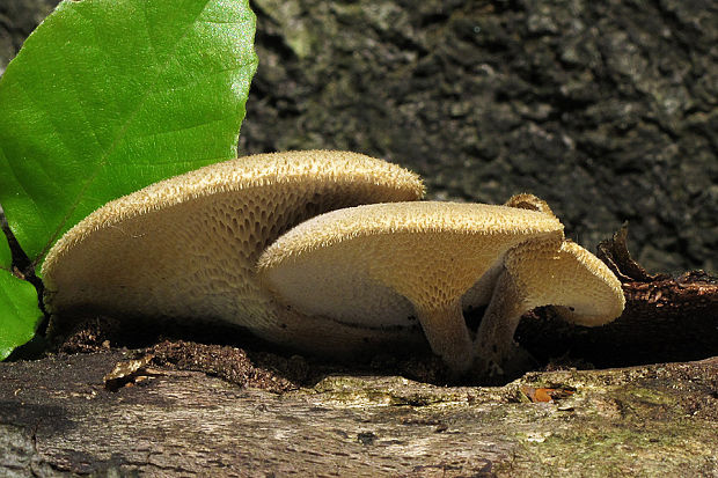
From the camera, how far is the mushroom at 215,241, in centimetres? 14.0 centimetres.
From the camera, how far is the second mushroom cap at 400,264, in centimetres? 13.3 centimetres.
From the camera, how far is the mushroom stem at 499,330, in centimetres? 14.7 centimetres.
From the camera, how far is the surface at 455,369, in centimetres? 14.7 centimetres.
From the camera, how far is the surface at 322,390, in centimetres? 13.8 centimetres.
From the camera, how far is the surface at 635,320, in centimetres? 15.2 centimetres.
